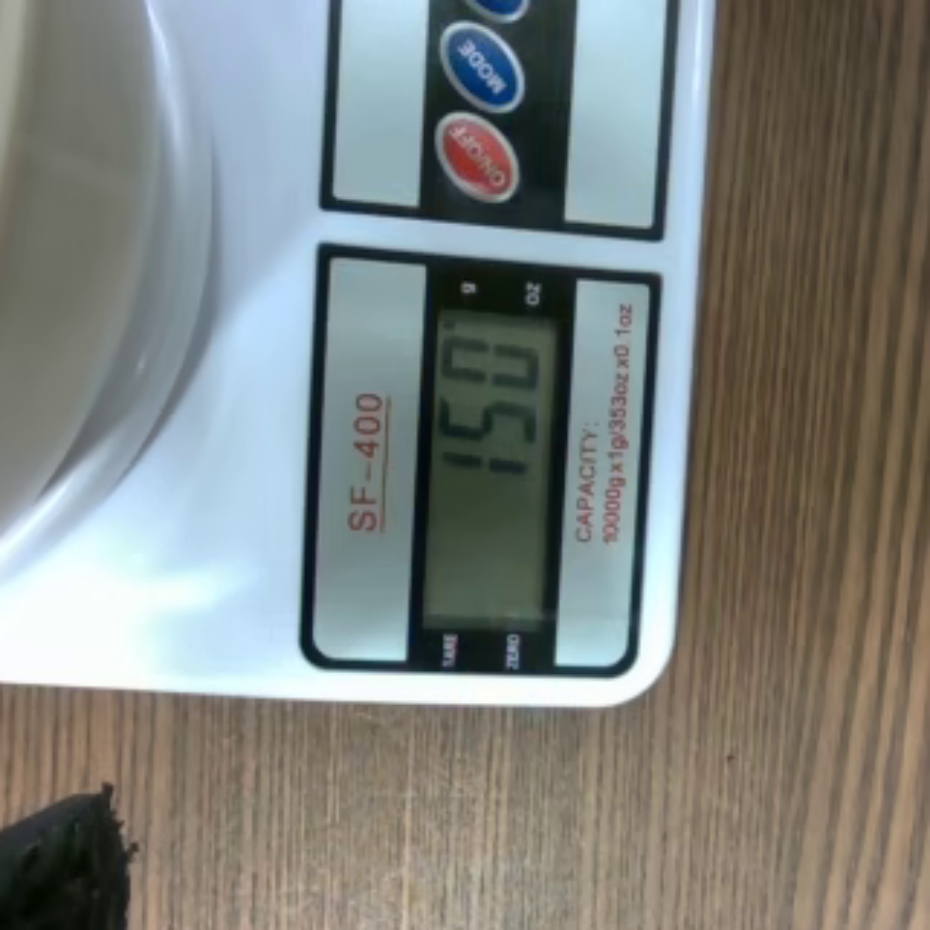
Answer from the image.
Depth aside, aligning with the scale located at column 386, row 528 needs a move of 0.032 m to the left and 0.004 m up.
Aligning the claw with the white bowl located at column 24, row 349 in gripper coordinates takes 0.049 m to the left and 0.049 m up.
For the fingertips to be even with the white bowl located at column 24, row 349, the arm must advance 0.010 m.
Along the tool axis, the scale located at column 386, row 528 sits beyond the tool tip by 0.066 m.
